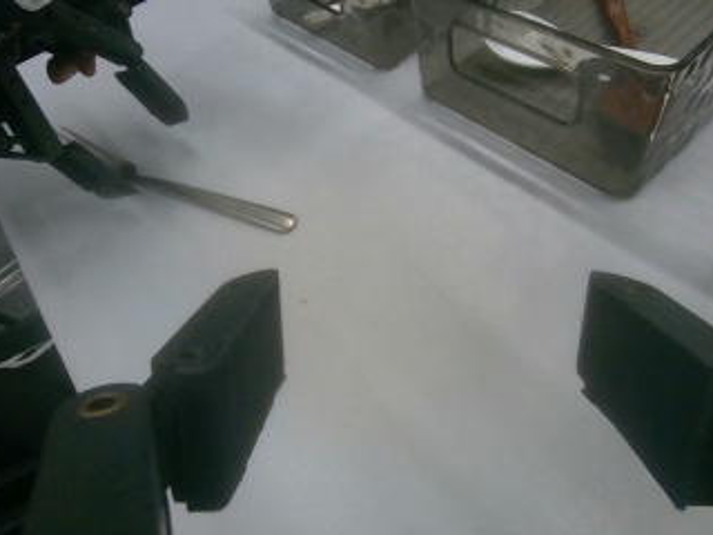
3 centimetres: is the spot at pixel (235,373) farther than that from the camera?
yes
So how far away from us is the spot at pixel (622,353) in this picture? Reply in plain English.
Along the camera's viewing axis, the spot at pixel (622,353) is 8.2 centimetres out.
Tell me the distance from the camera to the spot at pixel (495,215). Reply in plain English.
From where the picture was taken, the spot at pixel (495,215) is about 24.9 centimetres away.
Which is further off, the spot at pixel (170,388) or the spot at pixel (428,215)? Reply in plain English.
Given the spot at pixel (170,388) and the spot at pixel (428,215), the farther one from the lens is the spot at pixel (428,215).
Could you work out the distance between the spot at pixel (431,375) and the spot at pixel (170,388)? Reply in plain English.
Straight-line distance, the spot at pixel (431,375) to the spot at pixel (170,388): 15.6 centimetres.
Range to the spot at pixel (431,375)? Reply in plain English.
From where the picture was taken, the spot at pixel (431,375) is about 20.9 centimetres away.
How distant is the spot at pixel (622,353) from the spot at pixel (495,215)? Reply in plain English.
The segment joining the spot at pixel (495,215) and the spot at pixel (622,353) has a length of 17.4 centimetres.
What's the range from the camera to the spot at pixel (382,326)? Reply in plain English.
The z-distance from the camera to the spot at pixel (382,326) is 22.7 centimetres.
